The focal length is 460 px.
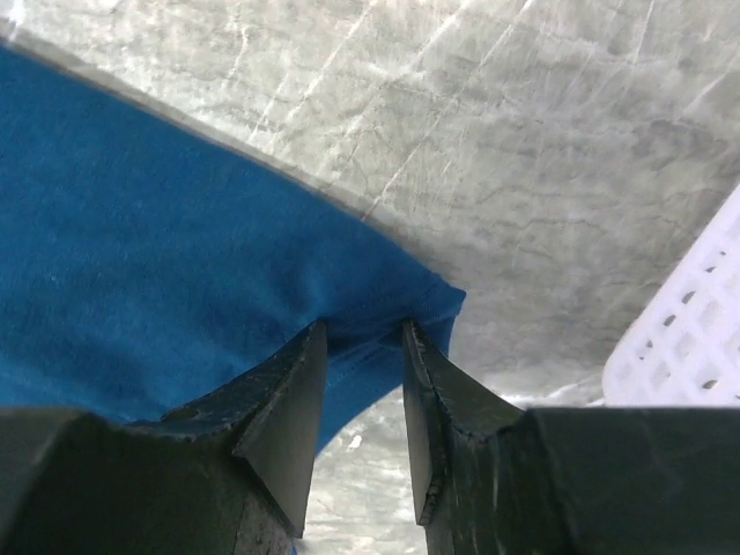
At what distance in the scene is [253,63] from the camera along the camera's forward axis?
115 millimetres

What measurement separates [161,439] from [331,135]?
98mm

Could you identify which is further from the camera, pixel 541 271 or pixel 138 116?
pixel 541 271

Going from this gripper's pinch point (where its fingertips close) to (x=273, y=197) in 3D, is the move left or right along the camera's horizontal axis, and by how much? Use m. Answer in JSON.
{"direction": "left", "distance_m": 0.025}

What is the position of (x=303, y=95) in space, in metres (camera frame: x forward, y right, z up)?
(0.119, -0.020, 0.047)

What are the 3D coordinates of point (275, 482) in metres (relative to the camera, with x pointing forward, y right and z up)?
(0.084, -0.019, -0.039)

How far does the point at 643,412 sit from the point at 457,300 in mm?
116

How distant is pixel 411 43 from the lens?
0.114 m

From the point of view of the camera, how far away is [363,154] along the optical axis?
0.418ft

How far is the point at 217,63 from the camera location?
0.377 ft

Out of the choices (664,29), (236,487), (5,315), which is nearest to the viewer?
(236,487)

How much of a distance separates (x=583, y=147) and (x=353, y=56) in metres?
0.069

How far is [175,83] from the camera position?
4.60 inches

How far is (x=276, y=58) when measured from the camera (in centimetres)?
11.5

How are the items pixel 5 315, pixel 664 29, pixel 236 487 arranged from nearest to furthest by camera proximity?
1. pixel 236 487
2. pixel 664 29
3. pixel 5 315

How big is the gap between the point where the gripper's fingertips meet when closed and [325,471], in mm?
77

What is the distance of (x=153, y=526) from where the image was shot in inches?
1.86

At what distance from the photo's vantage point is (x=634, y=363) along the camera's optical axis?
0.475 feet

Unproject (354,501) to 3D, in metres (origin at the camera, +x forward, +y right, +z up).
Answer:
(0.200, -0.011, -0.100)

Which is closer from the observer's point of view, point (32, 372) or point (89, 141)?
point (89, 141)

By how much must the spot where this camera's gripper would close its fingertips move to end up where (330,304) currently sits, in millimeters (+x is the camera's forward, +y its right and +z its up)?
(-4, -10, 9)

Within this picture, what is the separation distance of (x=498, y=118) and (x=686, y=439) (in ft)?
0.353

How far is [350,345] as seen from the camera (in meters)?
0.156

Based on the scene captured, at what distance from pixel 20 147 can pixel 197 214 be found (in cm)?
4.7

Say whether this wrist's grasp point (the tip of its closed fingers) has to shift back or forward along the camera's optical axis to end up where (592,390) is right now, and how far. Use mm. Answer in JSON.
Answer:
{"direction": "forward", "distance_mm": 24}
